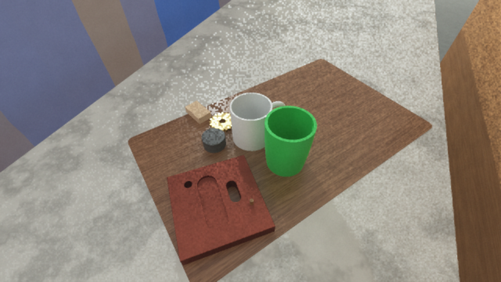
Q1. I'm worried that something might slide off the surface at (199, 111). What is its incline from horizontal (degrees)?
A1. 1°

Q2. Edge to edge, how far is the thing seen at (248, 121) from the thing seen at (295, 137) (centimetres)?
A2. 1.0 centimeters

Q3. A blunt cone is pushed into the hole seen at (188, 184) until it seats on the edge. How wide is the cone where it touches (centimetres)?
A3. 1.4 centimeters

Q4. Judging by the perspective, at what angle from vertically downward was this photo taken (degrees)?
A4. 41°

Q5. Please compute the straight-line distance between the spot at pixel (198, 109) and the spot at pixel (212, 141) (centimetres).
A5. 11.0 centimeters

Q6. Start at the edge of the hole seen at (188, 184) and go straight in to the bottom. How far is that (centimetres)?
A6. 1.5 centimeters

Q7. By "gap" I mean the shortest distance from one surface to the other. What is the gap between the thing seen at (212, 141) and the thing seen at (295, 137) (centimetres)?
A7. 8.3 centimeters

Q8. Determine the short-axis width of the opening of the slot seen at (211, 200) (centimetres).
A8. 3.3 centimeters

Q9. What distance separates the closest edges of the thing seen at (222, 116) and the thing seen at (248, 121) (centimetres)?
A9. 0.6 centimeters

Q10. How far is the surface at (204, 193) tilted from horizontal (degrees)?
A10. 1°

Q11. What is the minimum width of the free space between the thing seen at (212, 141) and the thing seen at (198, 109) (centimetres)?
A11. 4.6 centimeters

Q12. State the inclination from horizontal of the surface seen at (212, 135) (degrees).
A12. 0°

